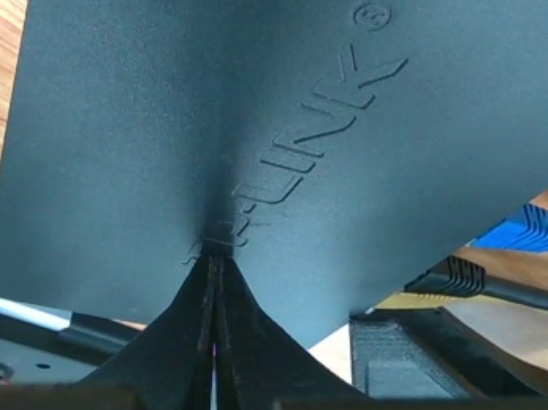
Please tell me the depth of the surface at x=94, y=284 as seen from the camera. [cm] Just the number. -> 15.5
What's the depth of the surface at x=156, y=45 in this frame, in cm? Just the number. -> 9.0
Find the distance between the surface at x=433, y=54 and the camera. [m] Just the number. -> 0.092
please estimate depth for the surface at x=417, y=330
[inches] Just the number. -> 7.6
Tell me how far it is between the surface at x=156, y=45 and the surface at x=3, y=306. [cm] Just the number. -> 17.9
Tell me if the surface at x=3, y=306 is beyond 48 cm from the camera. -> No.
